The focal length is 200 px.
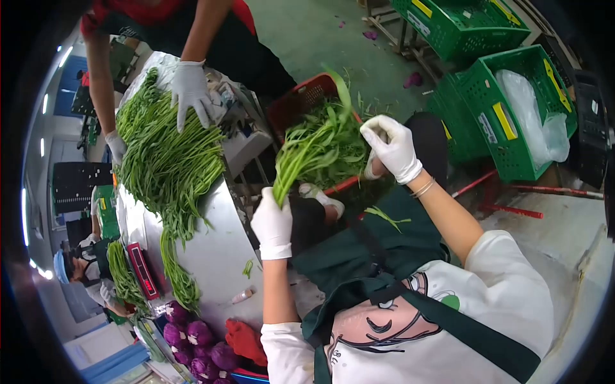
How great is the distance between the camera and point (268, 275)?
34.1 cm

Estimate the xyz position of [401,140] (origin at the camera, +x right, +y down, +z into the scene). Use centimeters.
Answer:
(12.6, -8.6, 28.5)

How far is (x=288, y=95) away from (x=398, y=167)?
895 mm

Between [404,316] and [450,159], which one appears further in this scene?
[450,159]

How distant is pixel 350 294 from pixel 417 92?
125.9cm

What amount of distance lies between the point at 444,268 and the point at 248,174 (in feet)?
3.752

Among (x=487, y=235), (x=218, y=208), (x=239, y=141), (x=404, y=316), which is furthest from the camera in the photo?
(x=239, y=141)

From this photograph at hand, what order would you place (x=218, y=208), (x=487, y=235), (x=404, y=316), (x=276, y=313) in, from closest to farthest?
(x=404, y=316), (x=487, y=235), (x=276, y=313), (x=218, y=208)

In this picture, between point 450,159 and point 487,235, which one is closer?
point 487,235

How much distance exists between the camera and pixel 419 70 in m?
1.001

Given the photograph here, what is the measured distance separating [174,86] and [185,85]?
0.148ft

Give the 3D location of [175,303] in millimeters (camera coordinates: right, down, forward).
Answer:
(-591, 438, 537)

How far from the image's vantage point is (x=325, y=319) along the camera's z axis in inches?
10.31

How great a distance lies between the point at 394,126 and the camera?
11.15 inches

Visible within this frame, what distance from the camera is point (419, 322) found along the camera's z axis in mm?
186

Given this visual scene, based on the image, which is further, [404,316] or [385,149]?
[385,149]

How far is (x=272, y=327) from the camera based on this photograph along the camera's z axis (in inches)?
12.64

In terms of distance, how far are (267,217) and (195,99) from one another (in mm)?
329

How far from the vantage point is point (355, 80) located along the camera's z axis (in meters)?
1.142

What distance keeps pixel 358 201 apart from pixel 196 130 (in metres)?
0.966

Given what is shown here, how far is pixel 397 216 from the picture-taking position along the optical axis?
48.2cm

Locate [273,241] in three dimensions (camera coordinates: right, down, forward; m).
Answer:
(-0.086, 0.082, 0.339)

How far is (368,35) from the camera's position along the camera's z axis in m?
1.086
